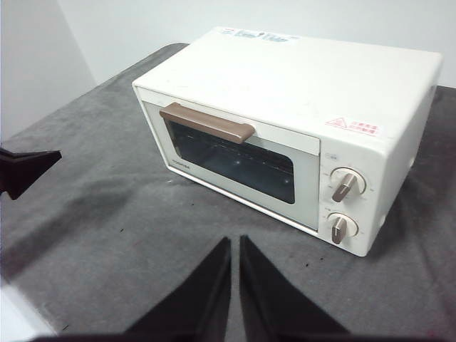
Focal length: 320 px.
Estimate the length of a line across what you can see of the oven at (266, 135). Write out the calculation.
Physical span ~ 26.4 cm
Edges: (237, 201), (311, 38)
Span in pixels = sqrt((311 - 237)**2 + (201 - 38)**2) = 179 px
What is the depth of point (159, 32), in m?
1.04
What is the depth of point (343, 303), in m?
0.40
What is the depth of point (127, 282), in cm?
46.2
